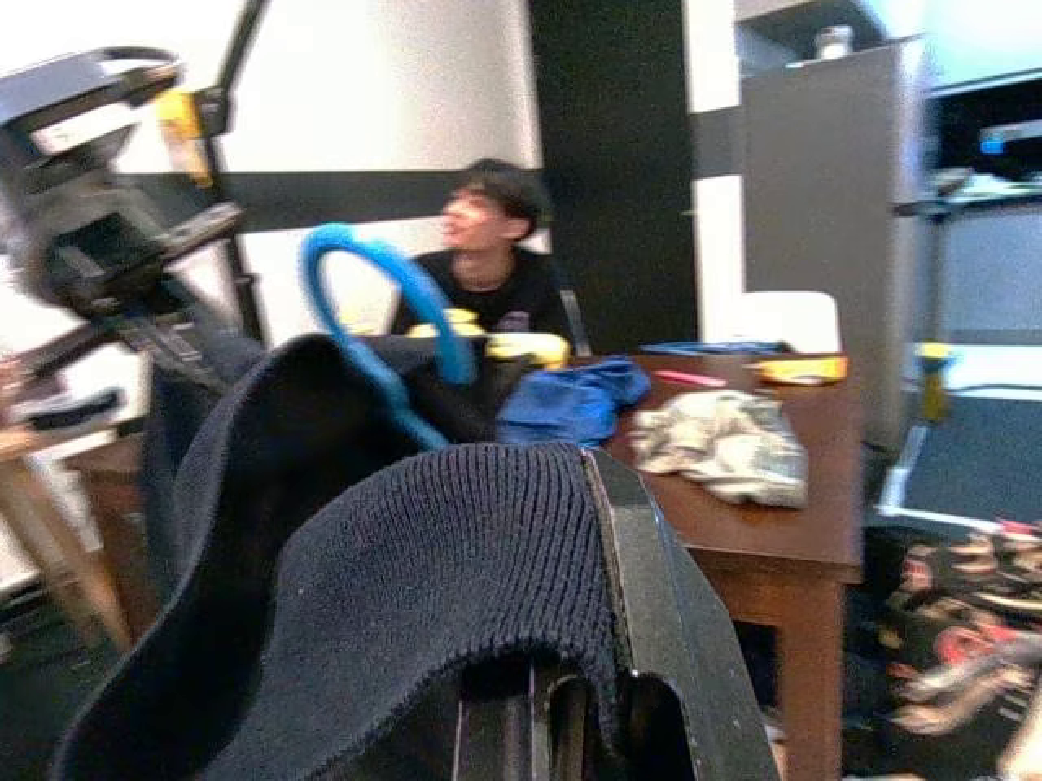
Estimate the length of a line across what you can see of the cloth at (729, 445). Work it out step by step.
Real size ≈ 19.3 cm
Opposite edges: (631, 438), (805, 452)
Size in the image = √((805 - 631)² + (452 - 438)²) = 175 px
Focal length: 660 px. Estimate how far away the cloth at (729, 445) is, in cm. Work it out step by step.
Depth = focal length · real size / size in the image = 660 · 19.3 / 175 = 72.8 cm
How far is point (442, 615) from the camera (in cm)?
7.5
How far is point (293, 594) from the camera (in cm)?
10.3
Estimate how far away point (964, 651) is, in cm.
63.8
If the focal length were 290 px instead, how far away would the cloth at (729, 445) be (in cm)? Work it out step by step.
Depth = focal length · real size / size in the image = 290 · 19.3 / 175 = 32.0 cm
